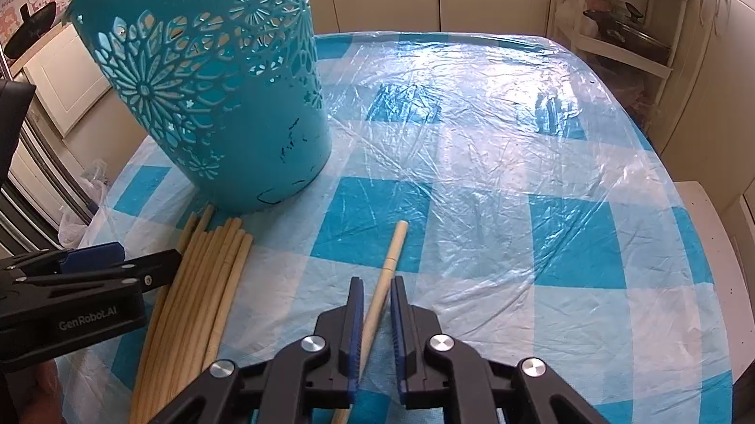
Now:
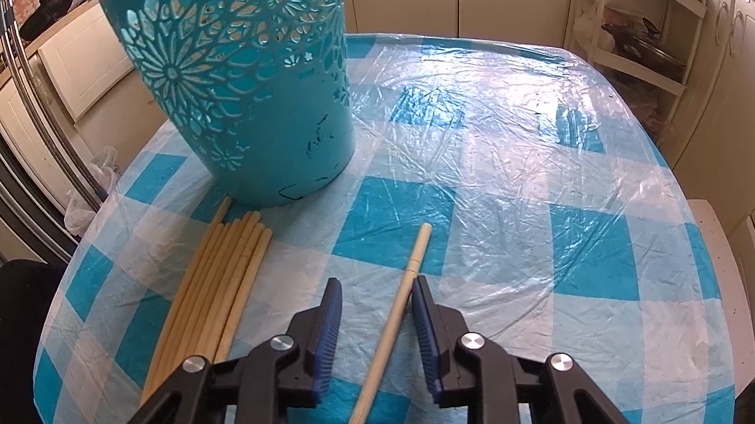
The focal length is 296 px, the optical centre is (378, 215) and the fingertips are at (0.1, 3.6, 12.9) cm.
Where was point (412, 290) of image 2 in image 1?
[389, 288]
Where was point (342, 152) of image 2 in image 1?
[318, 154]
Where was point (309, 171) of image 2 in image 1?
[285, 175]
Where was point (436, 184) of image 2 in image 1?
[412, 181]
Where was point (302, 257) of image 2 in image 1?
[281, 260]
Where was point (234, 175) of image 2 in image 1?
[212, 183]
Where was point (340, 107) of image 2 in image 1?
[312, 110]
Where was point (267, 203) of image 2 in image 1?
[247, 209]
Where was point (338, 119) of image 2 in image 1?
[310, 122]
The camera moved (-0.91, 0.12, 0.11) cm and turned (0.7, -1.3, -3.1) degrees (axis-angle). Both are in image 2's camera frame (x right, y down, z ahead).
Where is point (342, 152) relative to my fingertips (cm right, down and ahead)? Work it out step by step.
Match in image 1: (318, 154)
Lens distortion: too large to triangulate
Depth ≈ 17.4 cm
Right of the camera = (x - centre x) * depth / focal length = (342 - 378) * 17.4 / 296 = -2.1 cm
Down from the camera = (y - centre y) * depth / focal length = (152 - 215) * 17.4 / 296 = -3.7 cm
Offset = (right, down, depth) - fingertips = (-2.1, -3.7, 17.4) - (0.1, 3.6, 12.9) = (-2.2, -7.3, 4.5) cm
Between the fingers? no
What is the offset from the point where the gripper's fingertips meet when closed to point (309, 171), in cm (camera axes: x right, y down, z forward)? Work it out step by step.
Match in image 1: (285, 175)
Lens distortion: too large to triangulate
Depth ≈ 15.9 cm
Right of the camera = (x - centre x) * depth / focal length = (309 - 378) * 15.9 / 296 = -3.7 cm
Down from the camera = (y - centre y) * depth / focal length = (171 - 215) * 15.9 / 296 = -2.4 cm
Offset = (right, down, depth) - fingertips = (-3.7, -2.4, 15.9) - (0.1, 3.6, 12.9) = (-3.8, -6.0, 3.0) cm
Between the fingers? no
